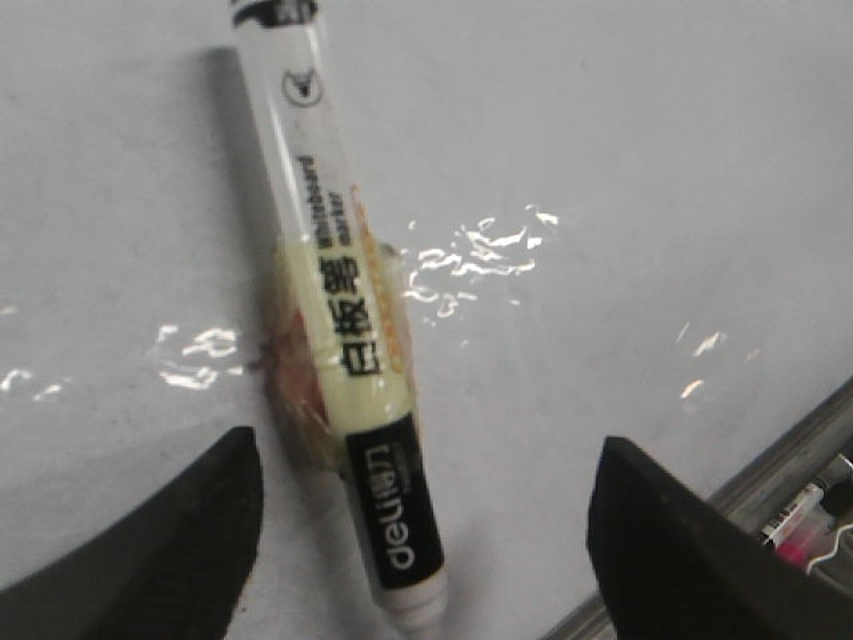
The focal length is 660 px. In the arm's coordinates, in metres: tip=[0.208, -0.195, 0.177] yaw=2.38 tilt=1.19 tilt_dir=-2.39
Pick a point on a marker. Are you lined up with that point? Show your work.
Marker: at (340, 307)
Where the gripper would land, going straight down: (420, 493)
Gap right in the image: about -0.019 m
Gap up in the image: about 0.020 m
Image right, in the arm's axes = (cos(yaw), sin(yaw)) = (cos(2.38), sin(2.38)) = (-0.724, 0.690)
Image up, in the arm's axes = (-sin(yaw), cos(yaw)) = (-0.690, -0.724)
Move = gap right * image right + gap up * image up = -0.019 * (-0.724, 0.690) + 0.020 * (-0.690, -0.724) = (0.000, -0.028) m
Goal = tip + move = (0.208, -0.195) + (0.000, -0.028) = (0.208, -0.223) m
Length of the move = sqrt(0.000^2 + (-0.028)^2) = 0.028 m
Lined up (within 0.02 m)? 0.028 >= 0.02, so no
